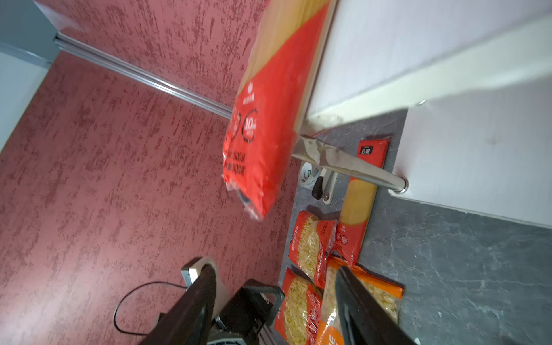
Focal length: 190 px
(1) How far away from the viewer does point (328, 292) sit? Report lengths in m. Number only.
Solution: 0.457
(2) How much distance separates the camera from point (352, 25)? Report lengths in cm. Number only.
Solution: 9.1
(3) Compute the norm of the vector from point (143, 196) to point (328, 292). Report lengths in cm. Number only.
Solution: 65.0
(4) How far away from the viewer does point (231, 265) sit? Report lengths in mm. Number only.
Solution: 757
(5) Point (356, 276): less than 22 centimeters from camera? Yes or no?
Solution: No.
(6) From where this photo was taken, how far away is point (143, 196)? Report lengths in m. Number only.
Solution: 0.680
